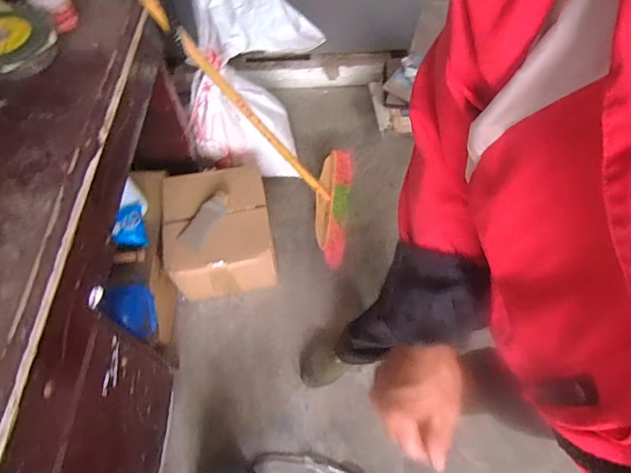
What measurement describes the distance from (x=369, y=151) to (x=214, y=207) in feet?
2.120

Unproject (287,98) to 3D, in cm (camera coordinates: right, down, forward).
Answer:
(-10.4, -54.3, 159.3)

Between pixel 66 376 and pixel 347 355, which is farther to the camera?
pixel 347 355

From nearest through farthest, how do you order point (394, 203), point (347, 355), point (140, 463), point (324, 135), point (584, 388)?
1. point (584, 388)
2. point (140, 463)
3. point (347, 355)
4. point (394, 203)
5. point (324, 135)

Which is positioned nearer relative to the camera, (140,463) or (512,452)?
(140,463)

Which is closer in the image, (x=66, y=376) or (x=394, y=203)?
(x=66, y=376)

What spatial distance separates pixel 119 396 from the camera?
0.719 metres

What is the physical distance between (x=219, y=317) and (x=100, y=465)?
53.6 centimetres

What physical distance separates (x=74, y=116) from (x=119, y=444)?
51.8 centimetres

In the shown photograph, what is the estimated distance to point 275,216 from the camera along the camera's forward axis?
4.251 feet

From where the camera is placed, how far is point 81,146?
540 millimetres

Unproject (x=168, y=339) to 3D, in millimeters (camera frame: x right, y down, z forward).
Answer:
(-375, 256, 1156)

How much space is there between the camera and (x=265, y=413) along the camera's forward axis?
3.619ft

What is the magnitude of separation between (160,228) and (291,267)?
0.382 metres

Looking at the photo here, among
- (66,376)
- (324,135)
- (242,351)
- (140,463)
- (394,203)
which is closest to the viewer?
(66,376)

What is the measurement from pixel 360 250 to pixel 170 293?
0.548m

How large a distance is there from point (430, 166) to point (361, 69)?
133.5cm

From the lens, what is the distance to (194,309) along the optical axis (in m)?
1.203

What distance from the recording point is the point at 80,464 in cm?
63.0

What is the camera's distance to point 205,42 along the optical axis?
971mm

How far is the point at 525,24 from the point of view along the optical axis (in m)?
0.148

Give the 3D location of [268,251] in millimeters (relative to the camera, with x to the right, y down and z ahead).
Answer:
(-107, 28, 1005)

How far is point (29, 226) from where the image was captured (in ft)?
1.612
